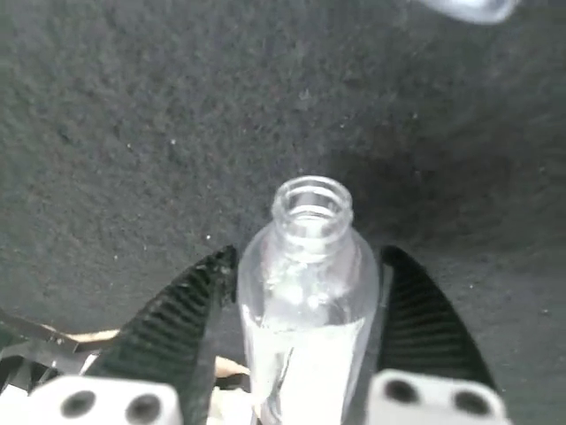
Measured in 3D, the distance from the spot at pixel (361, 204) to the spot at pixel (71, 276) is 0.132 metres.
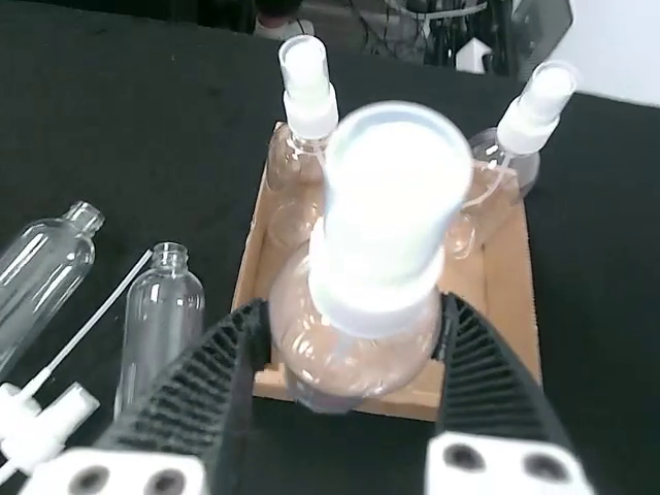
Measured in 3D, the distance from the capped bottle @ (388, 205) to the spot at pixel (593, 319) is 0.288 metres.
